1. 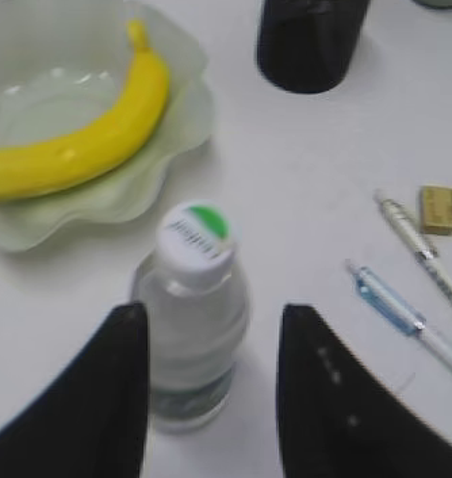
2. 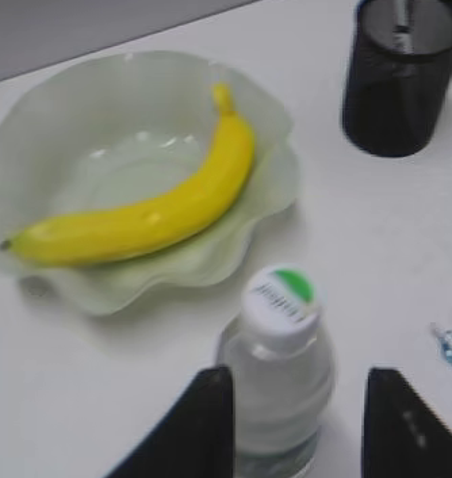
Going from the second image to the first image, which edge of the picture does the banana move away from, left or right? right
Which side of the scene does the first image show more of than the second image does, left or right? right
